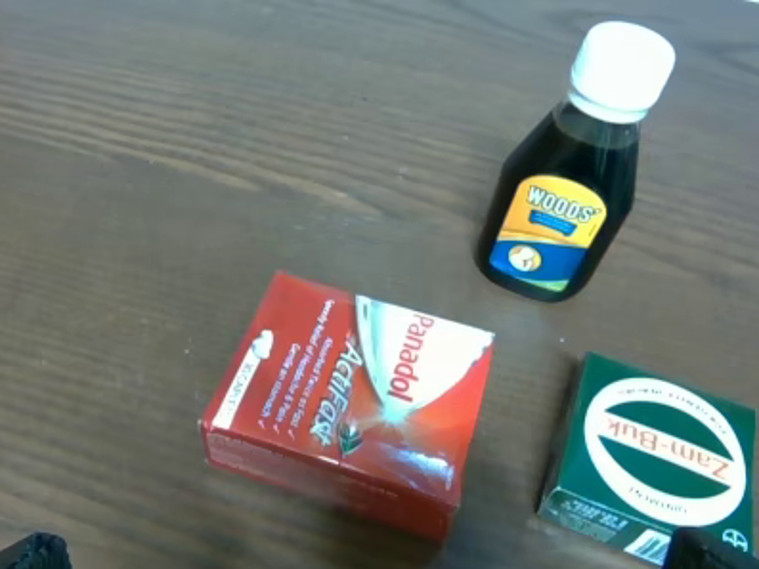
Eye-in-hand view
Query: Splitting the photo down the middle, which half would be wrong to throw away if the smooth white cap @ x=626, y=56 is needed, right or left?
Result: right
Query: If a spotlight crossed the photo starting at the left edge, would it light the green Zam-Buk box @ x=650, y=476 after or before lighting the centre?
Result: after
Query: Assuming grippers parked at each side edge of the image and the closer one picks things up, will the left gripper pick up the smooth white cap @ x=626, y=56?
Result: no
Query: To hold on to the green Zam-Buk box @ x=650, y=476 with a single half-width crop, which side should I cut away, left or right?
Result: left
